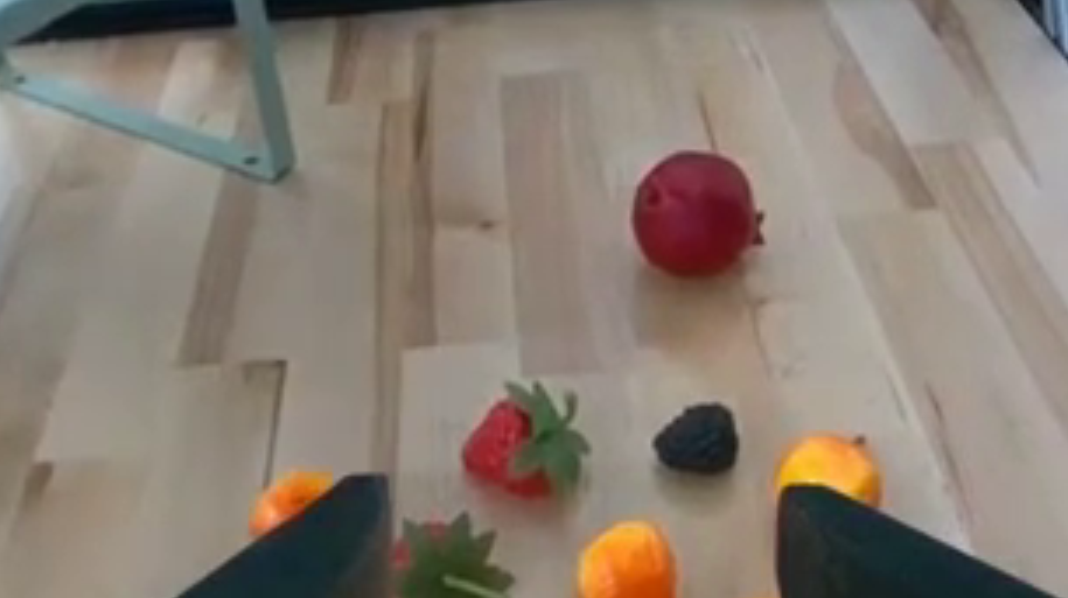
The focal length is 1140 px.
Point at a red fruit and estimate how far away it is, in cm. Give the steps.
Position in the image: (695, 215)
Endpoints: (639, 236), (750, 192)
Size in the image = √((750 - 639)² + (236 - 192)²) = 119 px
Real size ≈ 4.4 cm
Distance from the camera = focal length × real size / size in the image = 1140 × 4.4 / 119 = 42.2 cm
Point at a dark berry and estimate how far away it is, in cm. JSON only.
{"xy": [695, 445], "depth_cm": 36.3}
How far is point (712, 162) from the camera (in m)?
0.429
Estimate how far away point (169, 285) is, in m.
0.470
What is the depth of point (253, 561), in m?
0.085
